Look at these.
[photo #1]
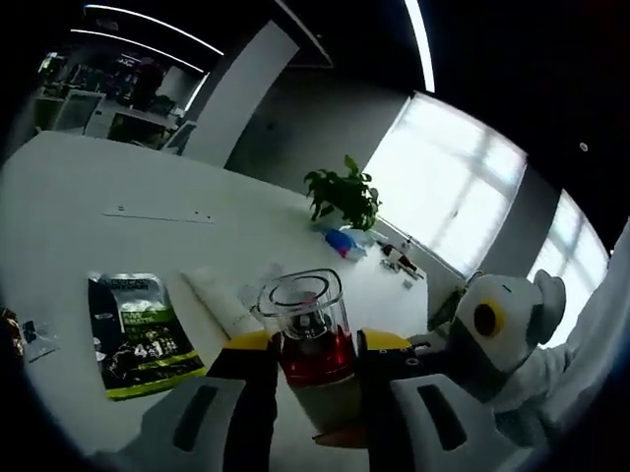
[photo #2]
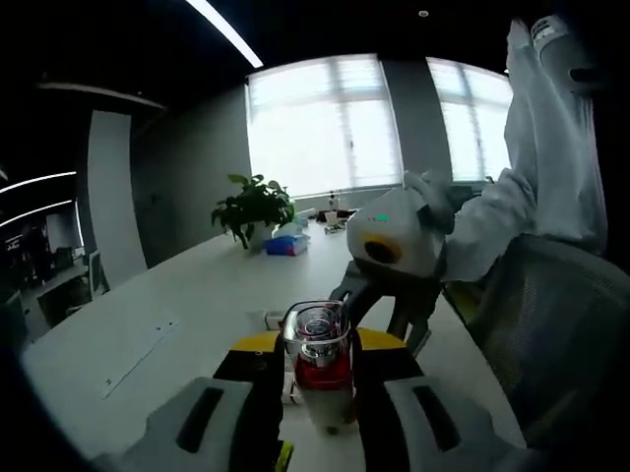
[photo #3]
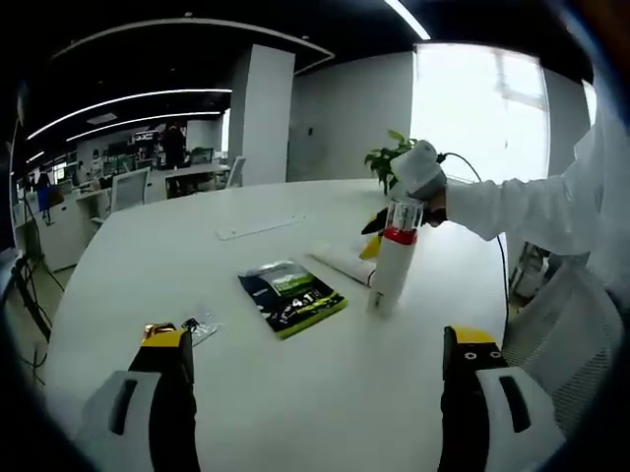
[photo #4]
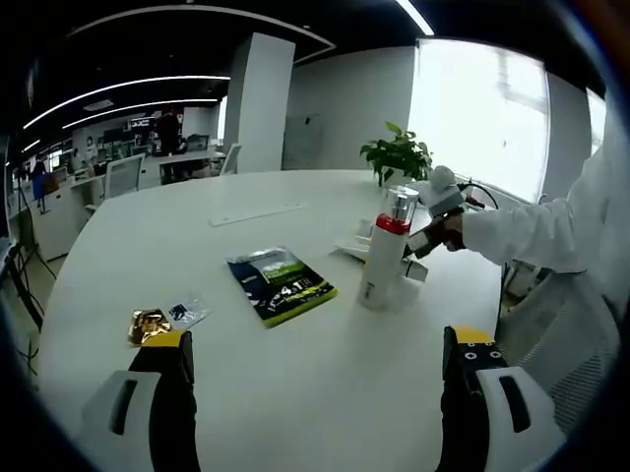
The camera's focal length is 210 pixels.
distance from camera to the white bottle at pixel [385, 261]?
The white bottle at pixel [385, 261] sits about 9.6 inches away.
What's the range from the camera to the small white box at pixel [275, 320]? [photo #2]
Approximately 13.6 inches.
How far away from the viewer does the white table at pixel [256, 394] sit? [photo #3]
6.2 inches, roughly.
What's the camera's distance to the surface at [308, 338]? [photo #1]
About 3.3 inches.
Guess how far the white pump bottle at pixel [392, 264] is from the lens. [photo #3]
Looks like 9.5 inches.
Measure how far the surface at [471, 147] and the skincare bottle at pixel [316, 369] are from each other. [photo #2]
It comes to 118.8 inches.
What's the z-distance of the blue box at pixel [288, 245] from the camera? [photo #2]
30.6 inches.
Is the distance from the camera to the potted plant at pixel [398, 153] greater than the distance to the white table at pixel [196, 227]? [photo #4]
Yes
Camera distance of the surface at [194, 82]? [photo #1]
It's about 145.8 inches away.
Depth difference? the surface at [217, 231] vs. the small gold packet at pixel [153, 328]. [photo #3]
Roughly 12.2 inches.
